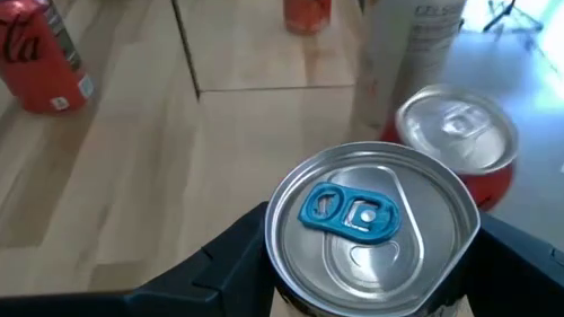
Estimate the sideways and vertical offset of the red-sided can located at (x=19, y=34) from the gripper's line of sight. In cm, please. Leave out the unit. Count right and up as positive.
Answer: -27.5, 4.5
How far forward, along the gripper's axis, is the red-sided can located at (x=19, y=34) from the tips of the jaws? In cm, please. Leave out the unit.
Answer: 22.0
